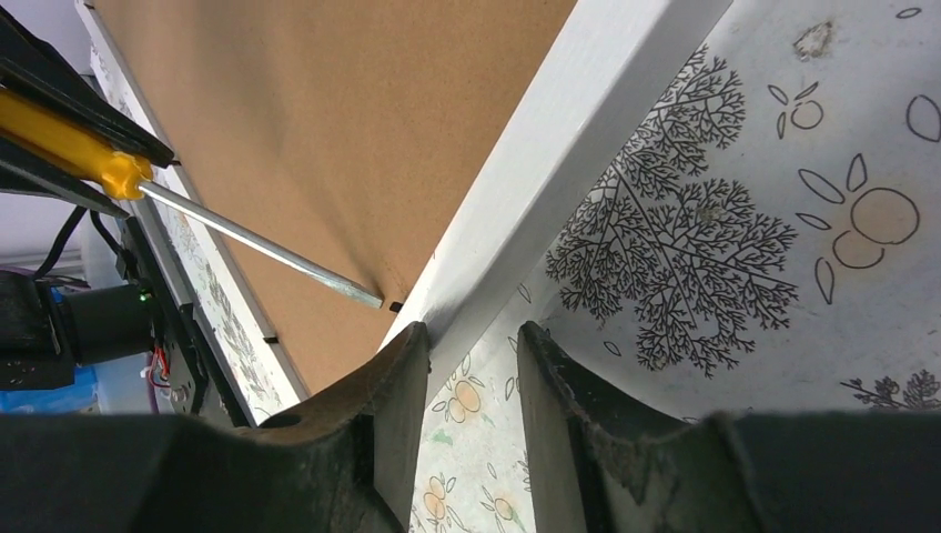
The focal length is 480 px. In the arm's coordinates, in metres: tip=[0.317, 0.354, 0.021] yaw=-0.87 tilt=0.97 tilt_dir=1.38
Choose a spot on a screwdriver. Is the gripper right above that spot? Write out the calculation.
Screwdriver: pixel (60, 141)
Spot straight below the gripper: (472, 331)
Error right in the image ≈ -0.106 m
Error up in the image ≈ 0.059 m
Image right, in the arm's axes = (cos(yaw), sin(yaw)) = (cos(-0.87), sin(-0.87)) = (0.645, -0.764)
Image up, in the arm's axes = (-sin(yaw), cos(yaw)) = (0.764, 0.645)
Move = error right · image right + error up · image up = -0.106 · (0.645, -0.764) + 0.059 · (0.764, 0.645) = (-0.023, 0.119) m
New position = tip + move = (0.317, 0.354) + (-0.023, 0.119) = (0.294, 0.473) m
Length of the move = √((-0.023)² + 0.119²) = 0.121 m
Lined up (within 0.02 m)? 0.121 ≥ 0.02, so no
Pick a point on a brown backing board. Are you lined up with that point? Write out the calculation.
Brown backing board: pixel (334, 104)
Spot straight below the gripper: (472, 331)
Error right in the image ≈ -0.061 m
Error up in the image ≈ 0.074 m
Image right, in the arm's axes = (cos(yaw), sin(yaw)) = (cos(-0.87), sin(-0.87)) = (0.645, -0.764)
Image up, in the arm's axes = (-sin(yaw), cos(yaw)) = (0.764, 0.645)
Move = error right · image right + error up · image up = -0.061 · (0.645, -0.764) + 0.074 · (0.764, 0.645) = (0.017, 0.094) m
New position = tip + move = (0.317, 0.354) + (0.017, 0.094) = (0.334, 0.448) m
Length of the move = √(0.017² + 0.094²) = 0.096 m
Lined up (within 0.02 m)? 0.096 ≥ 0.02, so no
